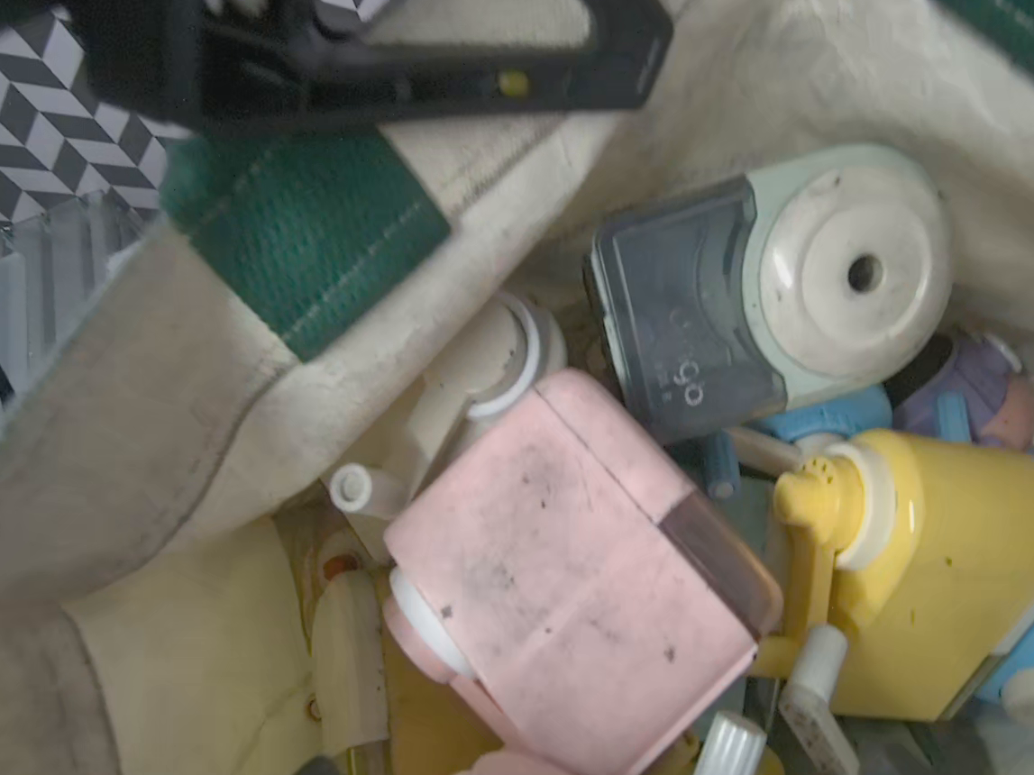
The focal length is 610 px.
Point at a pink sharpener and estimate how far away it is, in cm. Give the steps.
Position in the image: (582, 601)
Endpoints: (451, 465), (694, 717)
Span in the image = √((694 − 451)² + (717 − 465)²) = 350 px
Physical span ≈ 7.7 cm
Distance = focal length × physical span ÷ span in the image = 610 × 7.7 ÷ 350 = 13.4 cm
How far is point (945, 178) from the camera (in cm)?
15.3
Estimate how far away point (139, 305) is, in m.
0.094
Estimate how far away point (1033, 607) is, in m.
0.167
